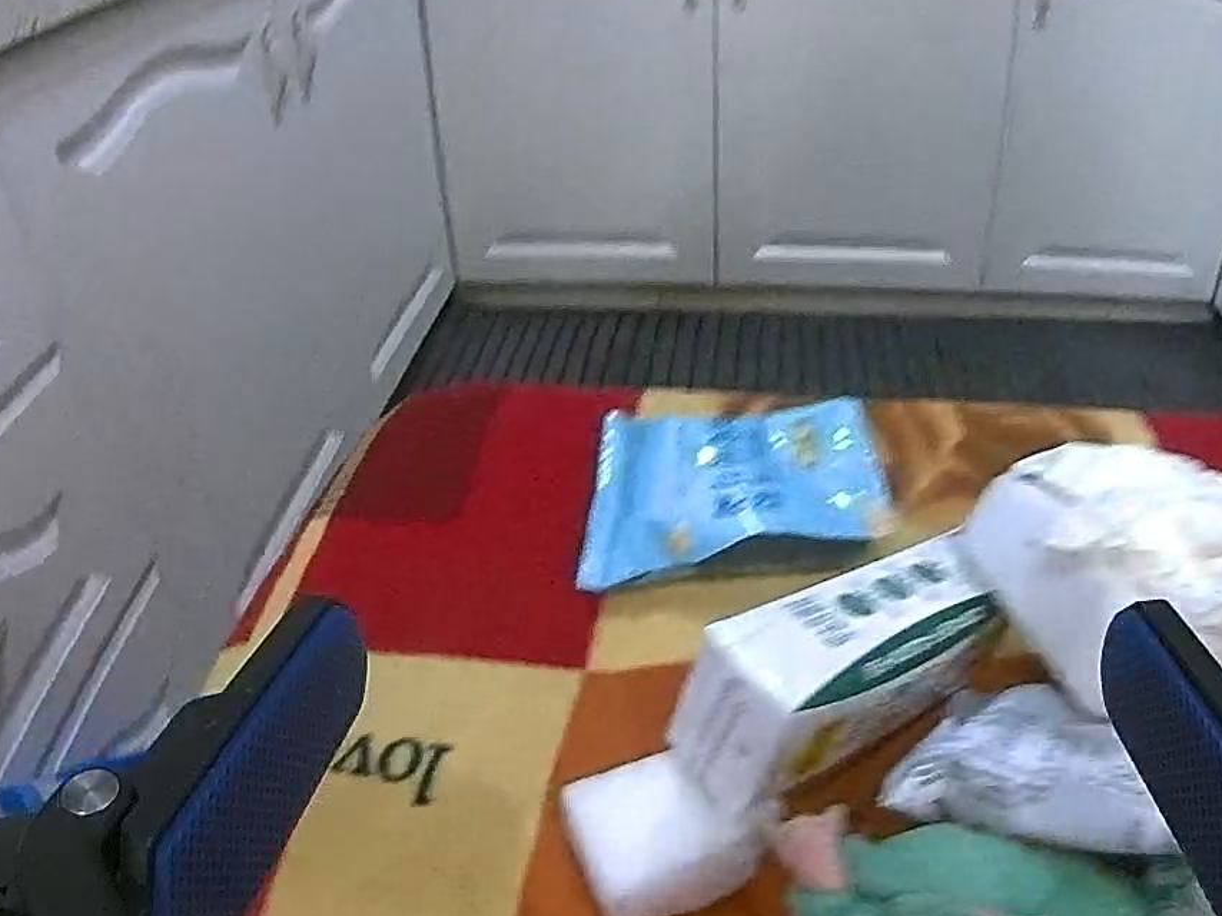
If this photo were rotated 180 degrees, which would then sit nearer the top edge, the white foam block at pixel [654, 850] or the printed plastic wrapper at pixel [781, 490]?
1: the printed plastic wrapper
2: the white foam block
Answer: 2: the white foam block
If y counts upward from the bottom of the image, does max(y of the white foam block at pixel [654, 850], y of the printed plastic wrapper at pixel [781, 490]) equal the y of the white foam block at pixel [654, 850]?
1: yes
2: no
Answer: 2: no
